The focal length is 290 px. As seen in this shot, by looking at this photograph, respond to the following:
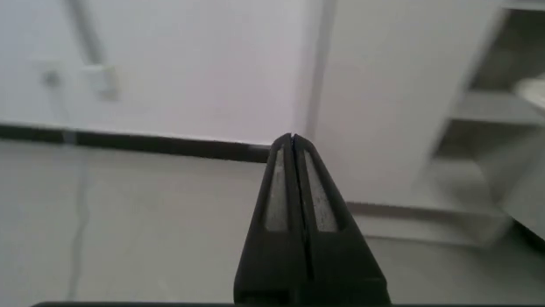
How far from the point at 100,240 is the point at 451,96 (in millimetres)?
840

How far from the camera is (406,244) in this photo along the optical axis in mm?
761

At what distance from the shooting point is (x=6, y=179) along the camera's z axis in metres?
0.820

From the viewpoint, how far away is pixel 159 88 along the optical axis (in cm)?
78.8

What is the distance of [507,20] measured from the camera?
0.654 m

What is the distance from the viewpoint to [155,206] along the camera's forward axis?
0.780m

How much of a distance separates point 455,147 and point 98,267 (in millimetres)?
980

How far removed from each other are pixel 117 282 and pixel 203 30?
24.76 inches

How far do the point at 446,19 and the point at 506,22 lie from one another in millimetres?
389

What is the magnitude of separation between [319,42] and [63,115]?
0.826 meters

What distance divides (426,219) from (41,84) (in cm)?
115.2

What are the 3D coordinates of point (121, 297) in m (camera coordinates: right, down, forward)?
(-0.326, 0.311, 0.596)

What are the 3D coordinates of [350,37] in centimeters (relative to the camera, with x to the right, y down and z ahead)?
(12.0, -17.9, 43.8)

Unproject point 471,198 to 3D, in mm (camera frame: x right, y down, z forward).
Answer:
(483, 110, 687)

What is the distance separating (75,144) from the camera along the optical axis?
0.903 meters

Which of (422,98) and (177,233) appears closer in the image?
(422,98)

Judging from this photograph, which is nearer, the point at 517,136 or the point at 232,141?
the point at 517,136

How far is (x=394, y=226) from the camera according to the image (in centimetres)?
77.7

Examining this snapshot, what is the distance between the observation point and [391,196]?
0.658m

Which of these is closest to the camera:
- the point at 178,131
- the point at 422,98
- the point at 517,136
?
the point at 422,98

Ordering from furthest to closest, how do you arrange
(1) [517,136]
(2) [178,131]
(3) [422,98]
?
(2) [178,131]
(1) [517,136]
(3) [422,98]

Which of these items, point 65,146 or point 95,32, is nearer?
point 95,32

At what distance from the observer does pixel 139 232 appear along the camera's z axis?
2.374 feet
